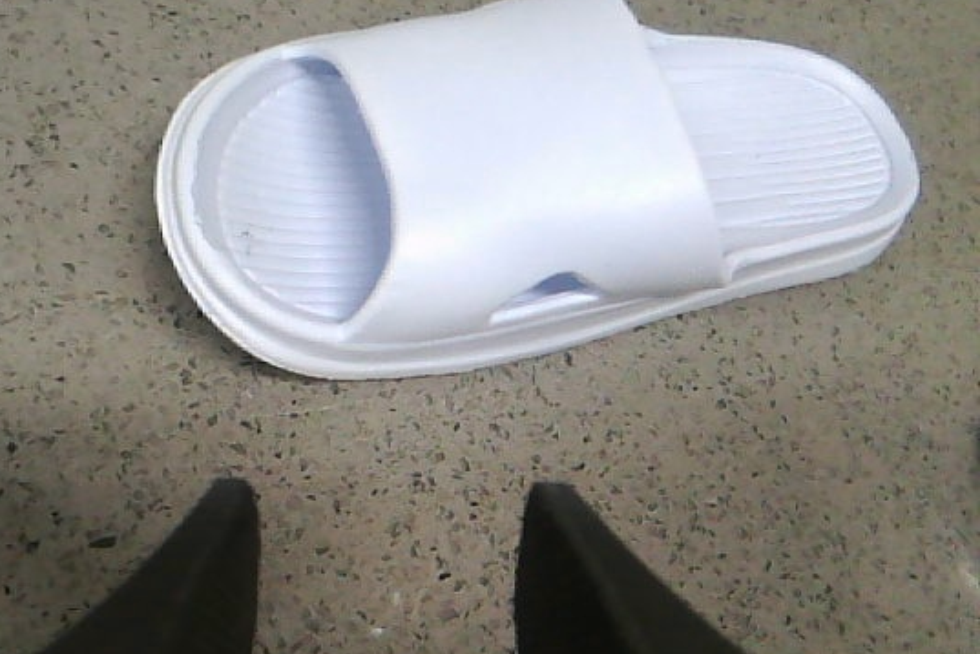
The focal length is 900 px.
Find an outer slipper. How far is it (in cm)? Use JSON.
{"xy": [531, 174], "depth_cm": 20.8}
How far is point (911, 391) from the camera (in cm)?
28.8
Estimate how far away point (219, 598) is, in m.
0.088
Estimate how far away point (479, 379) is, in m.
0.241
